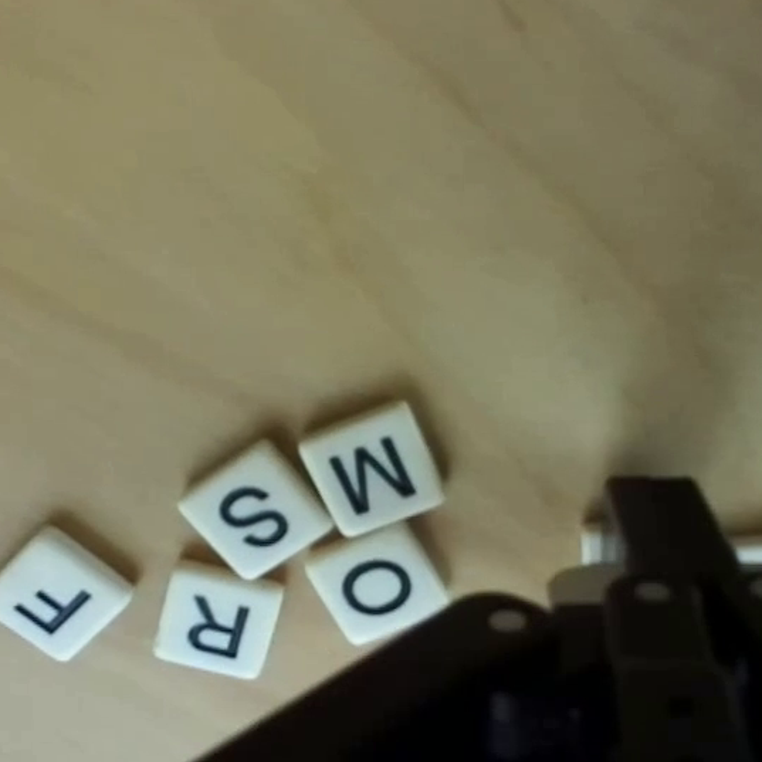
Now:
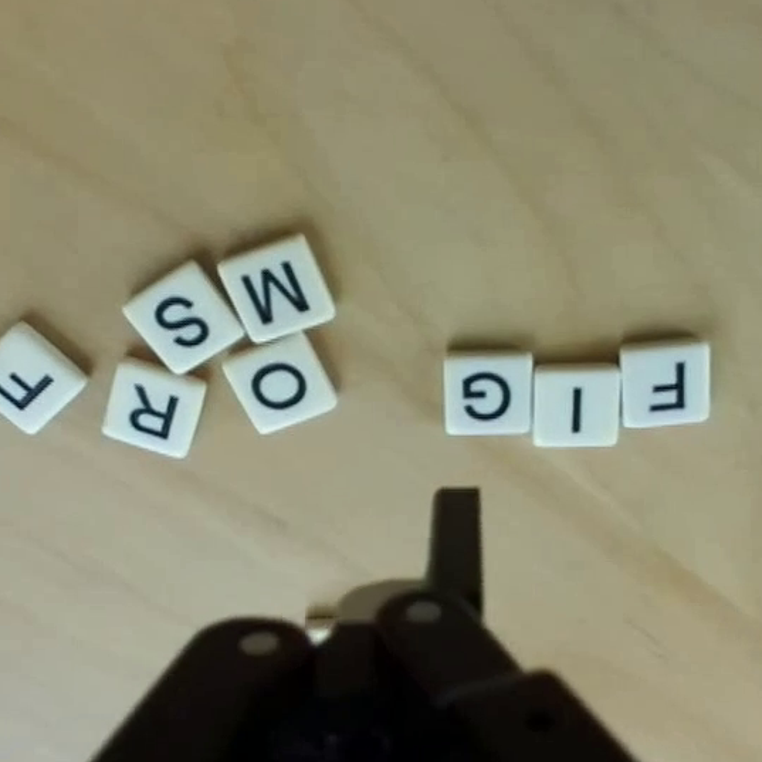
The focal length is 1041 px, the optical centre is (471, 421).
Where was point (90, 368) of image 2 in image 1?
[136, 577]
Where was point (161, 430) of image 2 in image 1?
[227, 648]
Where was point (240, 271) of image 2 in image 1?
[328, 452]
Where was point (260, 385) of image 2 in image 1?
[352, 587]
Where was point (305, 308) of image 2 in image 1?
[410, 492]
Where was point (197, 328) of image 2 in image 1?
[273, 523]
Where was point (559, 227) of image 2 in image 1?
[729, 376]
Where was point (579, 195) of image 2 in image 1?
[755, 335]
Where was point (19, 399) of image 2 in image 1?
[47, 621]
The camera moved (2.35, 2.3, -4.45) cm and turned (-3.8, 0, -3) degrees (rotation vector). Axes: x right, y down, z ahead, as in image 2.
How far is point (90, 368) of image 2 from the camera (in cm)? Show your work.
In image 1: (136, 577)
Lens distortion: small
Corrected for the turn = (136, 577) rotated by (3.8, 0, 3) degrees = (133, 489)
Shift in y = 489 - 368 = 121 px
Pixels from centre = 489 - 421 = 68 px
Depth = (focal length × move down - pixels from centre × move ahead) / shift = (1041 × 2.3 - 68 × (-4.45)) / 121 = (2394.3 - (-302.6)) / 121 = 2696.9 / 121 = 22.3 cm
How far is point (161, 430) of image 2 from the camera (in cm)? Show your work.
In image 1: (227, 648)
Lens distortion: small
Corrected for the turn = (227, 648) rotated by (3.8, 0, 3) degrees = (220, 564)
Shift in y = 564 - 430 = 134 px
Pixels from centre = 564 - 421 = 143 px
Depth = (focal length × move down - pixels from centre × move ahead) / shift = (1041 × 2.3 - 143 × (-4.45)) / 134 = (2394.3 - (-636.35)) / 134 = 3030.65 / 134 = 22.6 cm
